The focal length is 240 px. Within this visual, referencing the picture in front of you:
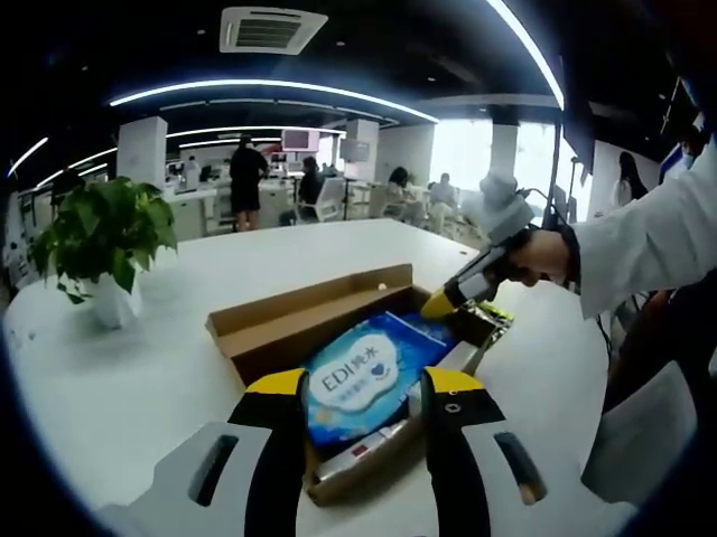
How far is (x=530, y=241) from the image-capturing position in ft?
0.69

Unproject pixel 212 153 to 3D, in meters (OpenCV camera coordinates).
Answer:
(-4.126, -3.026, 4.781)

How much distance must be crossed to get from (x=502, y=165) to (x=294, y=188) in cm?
409.8

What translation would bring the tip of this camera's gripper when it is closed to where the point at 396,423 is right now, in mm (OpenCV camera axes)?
(33, 112, 82)

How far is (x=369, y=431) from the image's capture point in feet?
0.63

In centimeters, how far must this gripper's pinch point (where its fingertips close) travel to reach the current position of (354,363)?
14.5

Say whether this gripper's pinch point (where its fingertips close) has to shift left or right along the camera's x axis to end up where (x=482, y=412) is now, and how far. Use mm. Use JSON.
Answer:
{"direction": "right", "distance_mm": 45}

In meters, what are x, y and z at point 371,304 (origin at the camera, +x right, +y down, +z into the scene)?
(0.006, 0.051, 0.319)

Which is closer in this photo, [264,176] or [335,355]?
[335,355]

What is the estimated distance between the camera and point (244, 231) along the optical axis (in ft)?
8.17

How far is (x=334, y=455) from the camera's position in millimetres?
172

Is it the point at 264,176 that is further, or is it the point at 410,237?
the point at 264,176

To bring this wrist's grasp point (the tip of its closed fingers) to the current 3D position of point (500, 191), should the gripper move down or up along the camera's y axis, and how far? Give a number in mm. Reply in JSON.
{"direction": "up", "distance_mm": 130}

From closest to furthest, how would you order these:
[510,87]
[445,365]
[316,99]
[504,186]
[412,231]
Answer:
[504,186] → [445,365] → [412,231] → [510,87] → [316,99]

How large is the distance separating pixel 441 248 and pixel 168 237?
2.838 feet

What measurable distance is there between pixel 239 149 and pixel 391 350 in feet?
9.04

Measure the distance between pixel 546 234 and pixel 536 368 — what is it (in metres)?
0.25

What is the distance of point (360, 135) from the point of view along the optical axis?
575.6 centimetres

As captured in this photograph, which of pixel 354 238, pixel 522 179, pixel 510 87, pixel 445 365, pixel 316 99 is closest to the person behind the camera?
pixel 445 365

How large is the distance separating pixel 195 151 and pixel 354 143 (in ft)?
15.09

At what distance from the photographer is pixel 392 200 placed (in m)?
3.93

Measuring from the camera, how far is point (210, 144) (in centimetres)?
471.0

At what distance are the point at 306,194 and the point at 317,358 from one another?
275.8 centimetres

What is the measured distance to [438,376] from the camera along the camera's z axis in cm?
9.9

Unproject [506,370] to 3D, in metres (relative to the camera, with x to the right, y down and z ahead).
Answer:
(0.226, 0.168, 0.308)

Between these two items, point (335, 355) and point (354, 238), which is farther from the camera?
point (354, 238)

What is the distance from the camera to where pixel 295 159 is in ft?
10.15
